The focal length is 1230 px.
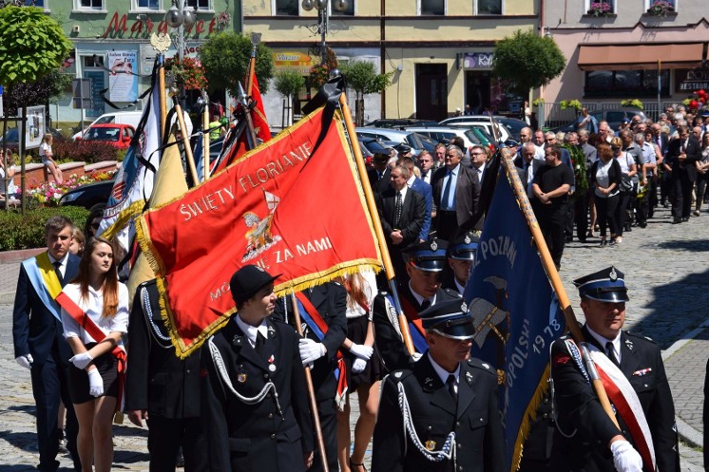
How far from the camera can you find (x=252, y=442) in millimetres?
6088

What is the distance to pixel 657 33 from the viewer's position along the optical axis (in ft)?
160

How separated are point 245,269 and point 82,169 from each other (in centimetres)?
2390

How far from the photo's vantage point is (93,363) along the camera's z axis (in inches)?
319

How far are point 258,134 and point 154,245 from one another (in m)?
3.16

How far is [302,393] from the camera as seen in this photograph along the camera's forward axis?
6388 millimetres

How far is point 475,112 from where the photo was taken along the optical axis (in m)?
48.5

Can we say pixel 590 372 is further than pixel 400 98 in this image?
No

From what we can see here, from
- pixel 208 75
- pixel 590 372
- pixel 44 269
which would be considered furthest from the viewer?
pixel 208 75

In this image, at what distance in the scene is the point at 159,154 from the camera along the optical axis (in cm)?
1003

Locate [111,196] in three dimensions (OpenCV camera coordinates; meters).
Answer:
(-2.04, -0.34, 10.38)

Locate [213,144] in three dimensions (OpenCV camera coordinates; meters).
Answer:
(-2.99, -1.93, 26.13)

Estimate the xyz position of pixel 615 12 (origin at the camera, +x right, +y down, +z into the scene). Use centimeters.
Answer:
(1041, -891, 4904)

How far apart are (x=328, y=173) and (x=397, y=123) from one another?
3064 cm

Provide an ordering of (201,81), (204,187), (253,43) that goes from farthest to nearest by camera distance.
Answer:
(201,81) > (253,43) > (204,187)

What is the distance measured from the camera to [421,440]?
5272 mm

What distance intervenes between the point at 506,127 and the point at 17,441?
90.5 feet

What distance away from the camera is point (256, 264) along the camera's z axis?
7174 millimetres

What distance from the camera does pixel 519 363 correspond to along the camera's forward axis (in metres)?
6.38

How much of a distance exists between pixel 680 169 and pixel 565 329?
17.2 meters

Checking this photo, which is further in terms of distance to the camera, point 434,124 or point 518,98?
point 518,98

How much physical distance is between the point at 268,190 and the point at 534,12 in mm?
43571

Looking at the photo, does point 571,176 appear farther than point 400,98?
No
